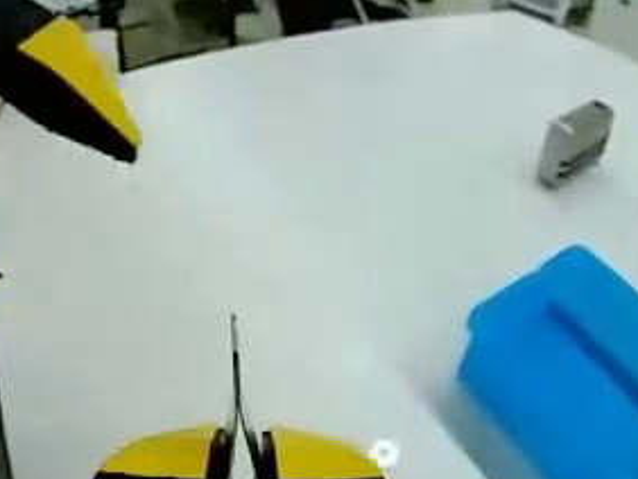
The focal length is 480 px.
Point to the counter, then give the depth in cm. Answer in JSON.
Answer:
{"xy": [367, 231], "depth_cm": 39.0}

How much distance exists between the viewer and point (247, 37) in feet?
7.527

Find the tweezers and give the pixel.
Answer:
(238, 401)

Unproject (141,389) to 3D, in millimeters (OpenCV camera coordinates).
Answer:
(-104, 94, 267)

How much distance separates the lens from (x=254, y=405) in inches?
10.48

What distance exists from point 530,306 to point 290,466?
0.841 ft

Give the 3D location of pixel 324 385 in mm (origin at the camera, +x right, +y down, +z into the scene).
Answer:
(5, 88, 280)

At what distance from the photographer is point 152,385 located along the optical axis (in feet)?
0.889

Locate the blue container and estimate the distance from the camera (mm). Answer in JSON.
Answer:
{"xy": [596, 385], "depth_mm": 273}

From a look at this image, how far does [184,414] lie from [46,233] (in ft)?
0.733

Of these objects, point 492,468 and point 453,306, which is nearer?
point 492,468

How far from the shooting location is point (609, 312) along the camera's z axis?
11.15 inches

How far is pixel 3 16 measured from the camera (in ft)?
0.343

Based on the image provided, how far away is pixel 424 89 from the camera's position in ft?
2.031

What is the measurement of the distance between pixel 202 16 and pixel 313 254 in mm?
2409

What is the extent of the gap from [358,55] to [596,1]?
2.279 m

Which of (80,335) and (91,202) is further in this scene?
(91,202)

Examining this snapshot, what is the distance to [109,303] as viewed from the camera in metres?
0.318

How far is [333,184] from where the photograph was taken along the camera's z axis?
1.447 feet

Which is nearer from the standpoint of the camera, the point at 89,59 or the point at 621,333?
the point at 89,59
